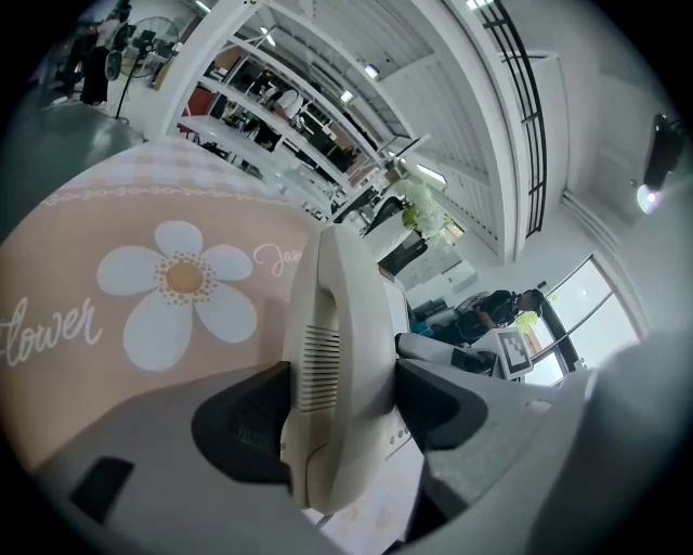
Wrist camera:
1. Identify the one closer to the camera: the spot at 467,189 or the spot at 425,254.
The spot at 467,189
2. By what amount is the spot at 336,151 deeper than the spot at 260,273 (m)?
~1.64 meters
3. Which is farther from the spot the photo was taken from, the spot at 246,145 or the spot at 204,284?
The spot at 246,145
4. the depth at the spot at 449,199 (m)?
~3.94 meters
